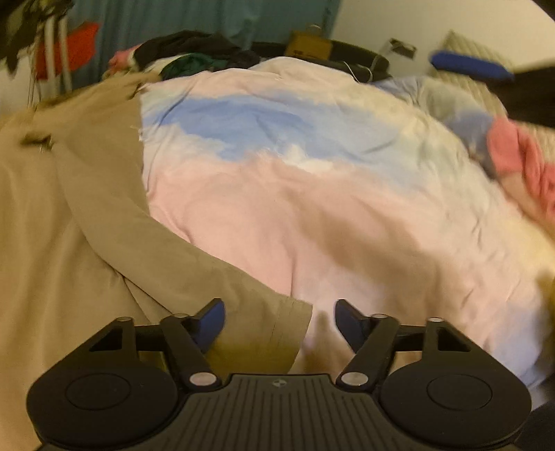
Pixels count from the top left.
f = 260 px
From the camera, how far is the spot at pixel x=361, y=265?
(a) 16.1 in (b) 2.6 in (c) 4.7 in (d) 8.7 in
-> d
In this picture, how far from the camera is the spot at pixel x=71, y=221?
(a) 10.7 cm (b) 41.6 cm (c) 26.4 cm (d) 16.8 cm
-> d
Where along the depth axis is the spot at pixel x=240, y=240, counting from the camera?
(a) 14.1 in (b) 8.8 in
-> b
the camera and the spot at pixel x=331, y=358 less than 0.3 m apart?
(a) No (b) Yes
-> b
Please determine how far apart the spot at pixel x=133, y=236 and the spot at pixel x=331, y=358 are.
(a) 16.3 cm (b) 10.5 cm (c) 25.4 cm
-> a
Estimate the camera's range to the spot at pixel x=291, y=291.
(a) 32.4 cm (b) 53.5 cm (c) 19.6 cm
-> c
